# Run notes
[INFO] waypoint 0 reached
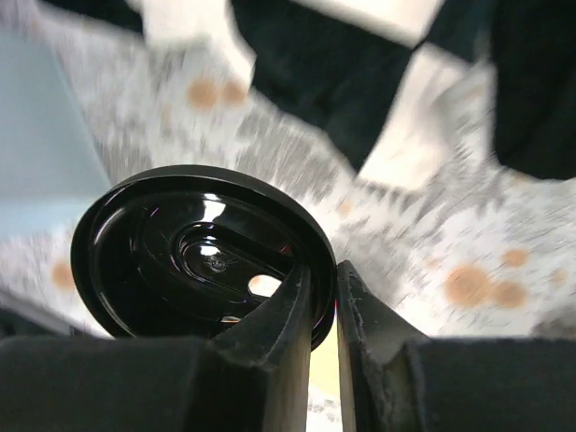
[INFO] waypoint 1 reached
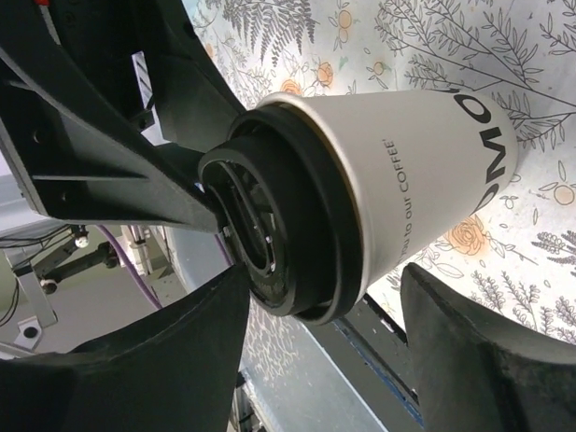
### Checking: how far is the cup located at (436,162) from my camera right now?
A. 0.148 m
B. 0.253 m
A. 0.148 m

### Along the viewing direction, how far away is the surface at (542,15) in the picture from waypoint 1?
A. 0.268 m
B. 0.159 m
B. 0.159 m

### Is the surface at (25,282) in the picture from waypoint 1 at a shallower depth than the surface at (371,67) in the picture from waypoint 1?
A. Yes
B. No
B. No

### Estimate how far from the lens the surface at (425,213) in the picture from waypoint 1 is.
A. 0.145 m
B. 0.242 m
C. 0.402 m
A. 0.145 m

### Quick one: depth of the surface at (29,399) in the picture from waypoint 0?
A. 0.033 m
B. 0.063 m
A. 0.033 m

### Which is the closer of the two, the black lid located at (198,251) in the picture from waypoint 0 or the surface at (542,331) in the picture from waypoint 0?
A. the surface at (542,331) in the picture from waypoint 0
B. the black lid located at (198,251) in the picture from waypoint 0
B. the black lid located at (198,251) in the picture from waypoint 0

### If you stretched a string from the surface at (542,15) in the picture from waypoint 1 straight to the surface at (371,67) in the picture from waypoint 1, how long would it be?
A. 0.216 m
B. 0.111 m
B. 0.111 m

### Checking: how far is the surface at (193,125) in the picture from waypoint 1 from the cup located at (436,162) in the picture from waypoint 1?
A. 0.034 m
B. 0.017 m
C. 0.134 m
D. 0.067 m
C. 0.134 m

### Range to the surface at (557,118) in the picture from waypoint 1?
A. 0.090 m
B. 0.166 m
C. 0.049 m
B. 0.166 m

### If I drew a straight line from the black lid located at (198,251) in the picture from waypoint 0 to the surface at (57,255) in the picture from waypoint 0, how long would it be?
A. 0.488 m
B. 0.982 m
A. 0.488 m

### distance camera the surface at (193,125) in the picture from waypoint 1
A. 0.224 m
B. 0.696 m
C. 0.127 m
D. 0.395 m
A. 0.224 m

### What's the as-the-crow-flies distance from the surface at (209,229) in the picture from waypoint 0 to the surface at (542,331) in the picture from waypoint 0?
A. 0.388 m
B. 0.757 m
A. 0.388 m

